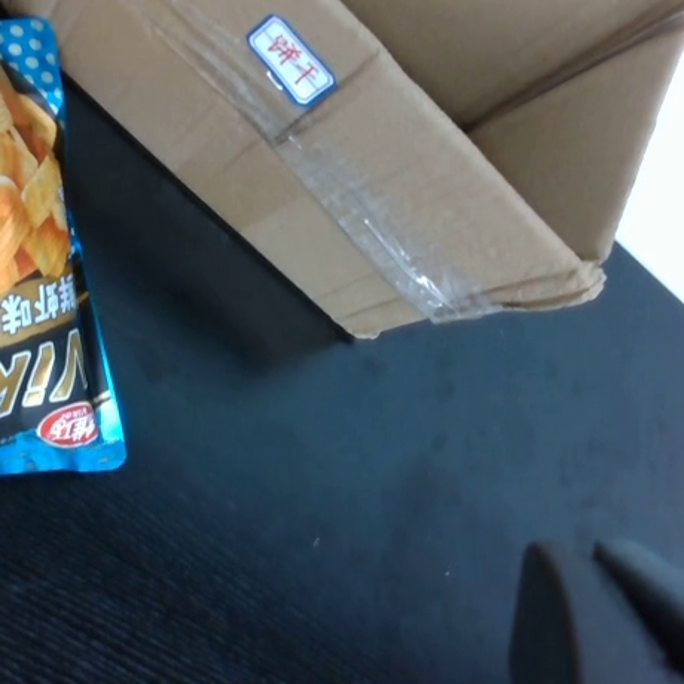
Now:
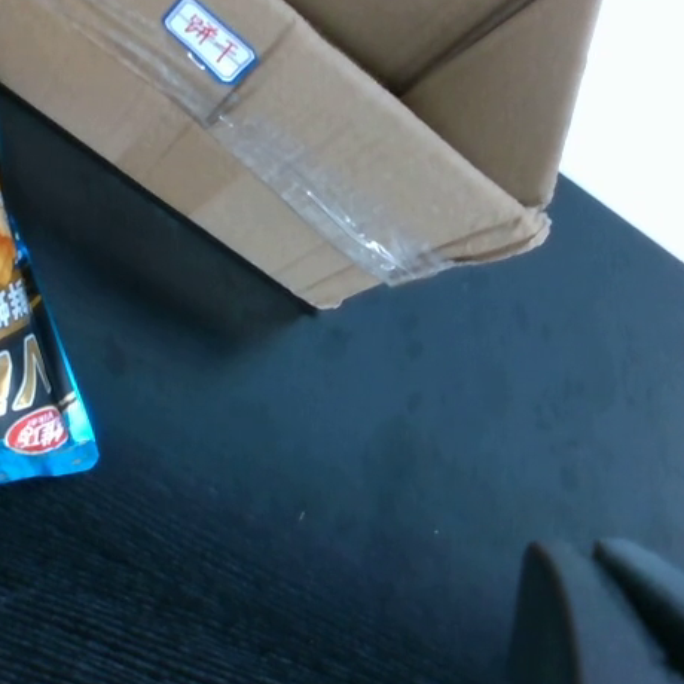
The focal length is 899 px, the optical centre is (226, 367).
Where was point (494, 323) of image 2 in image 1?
[526, 373]
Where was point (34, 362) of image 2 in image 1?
[76, 356]
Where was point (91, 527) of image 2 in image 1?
[109, 526]
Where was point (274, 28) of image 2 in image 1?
[357, 57]
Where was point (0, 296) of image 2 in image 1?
[51, 288]
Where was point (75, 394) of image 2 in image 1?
[109, 393]
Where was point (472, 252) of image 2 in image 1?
[522, 298]
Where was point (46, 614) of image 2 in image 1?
[55, 608]
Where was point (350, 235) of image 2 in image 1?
[401, 268]
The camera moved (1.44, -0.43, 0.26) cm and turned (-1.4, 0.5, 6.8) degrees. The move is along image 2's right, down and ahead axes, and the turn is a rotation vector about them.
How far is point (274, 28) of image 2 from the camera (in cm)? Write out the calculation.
Match in image 1: (357, 57)
Lens distortion: small
Without the rotation = (357, 57) rotated by (1.4, -0.5, -6.8) degrees = (311, 20)
Shift in x = 311 − 274 = 37 px
Pixels from centre = 311 − 226 = 85 px
Depth = (focal length × move right − pixels from centre × move ahead) / shift = (899 × 1.44 − 85 × 0.26) / 37 = (1294.56 − 22.1) / 37 = 1272.46 / 37 = 34.4 cm
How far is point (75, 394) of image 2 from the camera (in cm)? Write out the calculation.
Match in image 1: (109, 393)
Lens distortion: small
Without the rotation = (109, 393) rotated by (1.4, -0.5, -6.8) degrees = (104, 385)
Shift in x = 104 − 75 = 29 px
Pixels from centre = 104 − 226 = -122 px
Depth = (focal length × move right − pixels from centre × move ahead) / shift = (899 × 1.44 − (-122) × 0.26) / 29 = (1294.56 − (-31.72)) / 29 = 1326.28 / 29 = 45.7 cm
